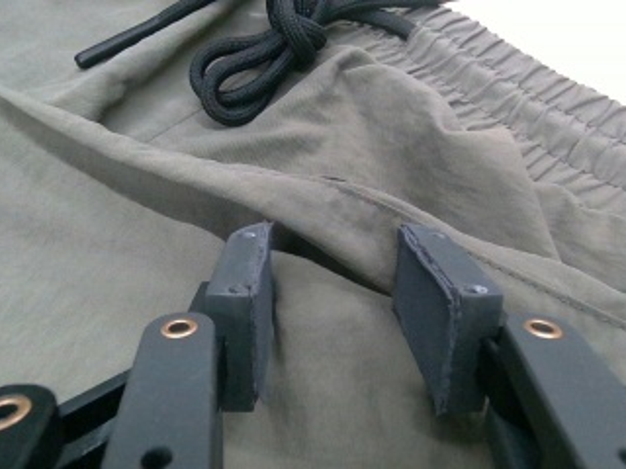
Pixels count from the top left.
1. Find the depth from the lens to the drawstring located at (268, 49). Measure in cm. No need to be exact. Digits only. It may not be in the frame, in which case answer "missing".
18
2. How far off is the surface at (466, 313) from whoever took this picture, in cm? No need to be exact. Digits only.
7
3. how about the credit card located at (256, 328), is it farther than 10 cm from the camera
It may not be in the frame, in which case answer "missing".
missing
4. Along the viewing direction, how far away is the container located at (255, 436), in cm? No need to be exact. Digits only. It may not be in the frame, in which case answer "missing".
missing
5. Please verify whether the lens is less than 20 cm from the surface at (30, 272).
Yes
